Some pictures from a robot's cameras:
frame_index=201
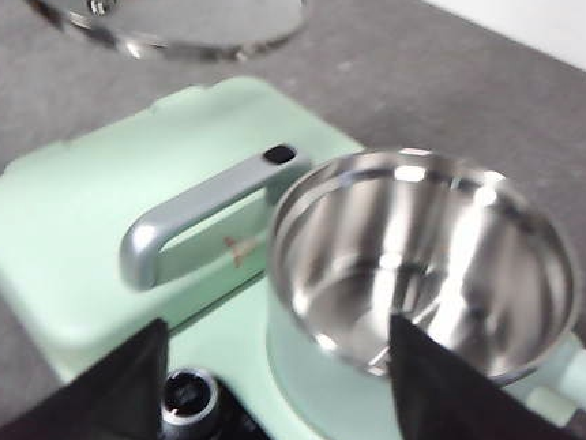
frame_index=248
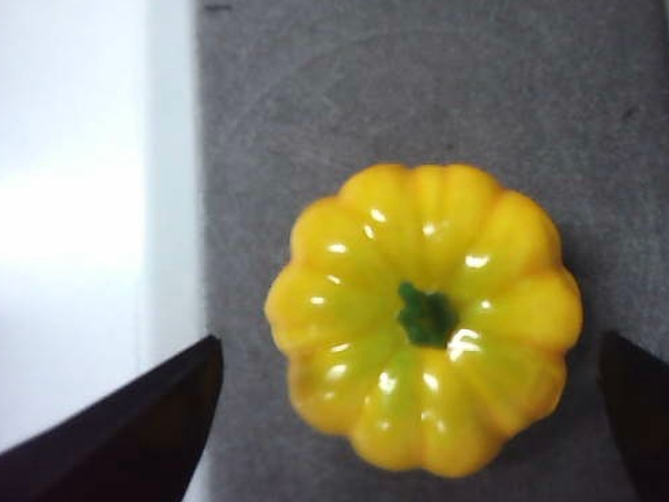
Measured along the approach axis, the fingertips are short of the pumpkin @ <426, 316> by 10 millimeters.
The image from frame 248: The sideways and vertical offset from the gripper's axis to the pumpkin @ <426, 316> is 2 millimeters to the right and 3 millimeters up.
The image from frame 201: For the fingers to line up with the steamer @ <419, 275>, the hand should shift 88 millimeters to the right.
